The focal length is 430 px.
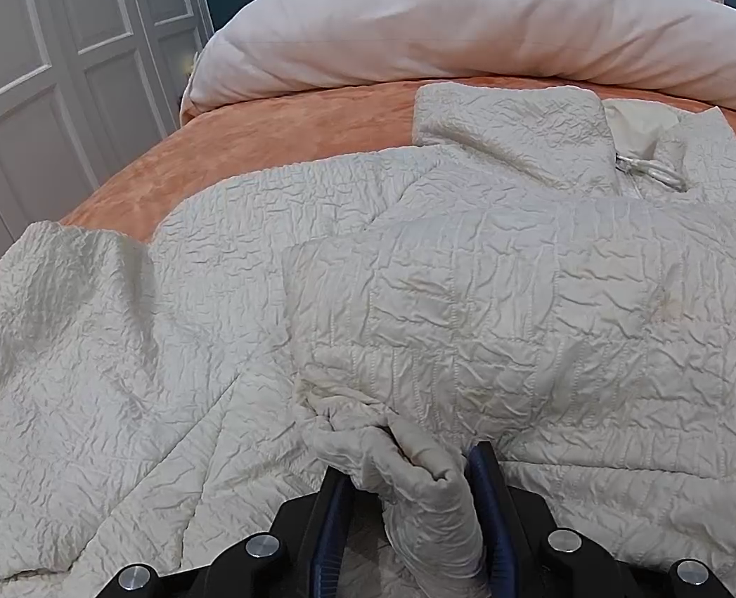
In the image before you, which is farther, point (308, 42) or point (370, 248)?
point (308, 42)

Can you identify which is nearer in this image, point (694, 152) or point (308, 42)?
point (694, 152)

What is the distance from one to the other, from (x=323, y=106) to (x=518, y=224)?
1.639 feet

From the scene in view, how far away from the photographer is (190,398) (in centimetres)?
14.6

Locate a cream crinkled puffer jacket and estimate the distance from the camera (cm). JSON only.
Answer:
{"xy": [479, 304], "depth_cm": 10.9}

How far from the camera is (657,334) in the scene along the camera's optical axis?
93mm

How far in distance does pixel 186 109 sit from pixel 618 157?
75.8 cm

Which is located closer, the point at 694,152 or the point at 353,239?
the point at 353,239

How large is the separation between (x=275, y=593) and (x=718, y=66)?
2.245 ft

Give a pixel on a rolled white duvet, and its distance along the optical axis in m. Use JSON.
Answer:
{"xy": [514, 24], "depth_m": 0.487}

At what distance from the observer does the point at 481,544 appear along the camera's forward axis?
0.077 meters

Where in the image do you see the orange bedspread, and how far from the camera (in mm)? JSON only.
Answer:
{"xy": [282, 129], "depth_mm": 486}

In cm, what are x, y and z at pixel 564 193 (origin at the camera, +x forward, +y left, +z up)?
(18.2, -8.8, 5.1)

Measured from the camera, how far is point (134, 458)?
129 millimetres

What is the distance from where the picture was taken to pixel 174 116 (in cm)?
142.5

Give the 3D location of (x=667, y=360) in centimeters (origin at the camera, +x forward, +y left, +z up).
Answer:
(9.0, -7.4, -1.3)

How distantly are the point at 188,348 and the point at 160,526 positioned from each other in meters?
0.077

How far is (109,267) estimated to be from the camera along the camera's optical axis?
0.639ft

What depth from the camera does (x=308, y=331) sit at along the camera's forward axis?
0.415ft

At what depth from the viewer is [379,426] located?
0.098 meters
